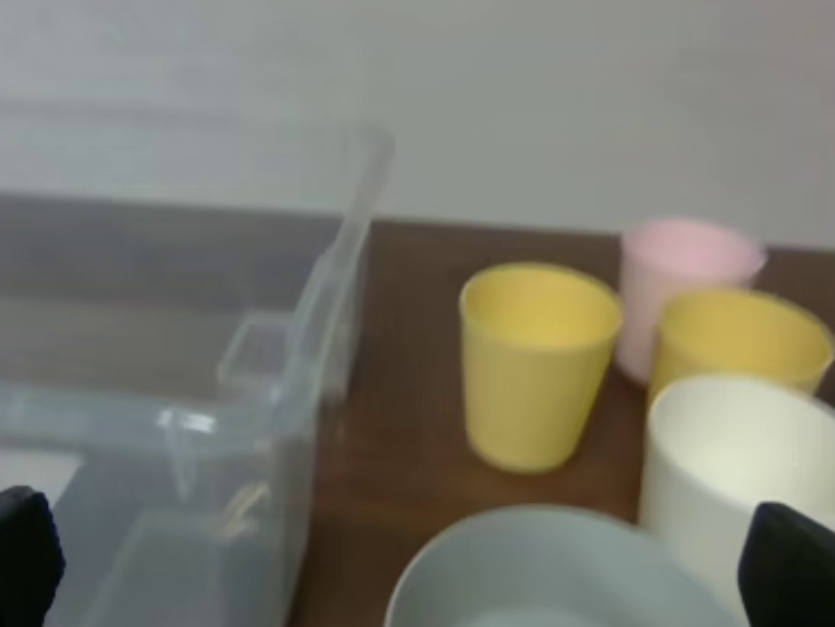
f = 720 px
- Which way along the left-right axis of the frame is the hand from the white bowl at (551,606)?
= left
- Moving right, would the gripper be retreating from the pink cup at (683,252)?
= no
- Does moving the gripper forward 0.2 m result in the fingertips passing the pink cup at (683,252)?
= no
- To narrow the gap to the white bowl at (551,606), which vertical direction should the gripper move in the picture?
= down
- If the robot picked up the white bowl at (551,606) and carried it to the pink cup at (683,252), would that object end up farther from the camera or closer to it than where it started?
= farther
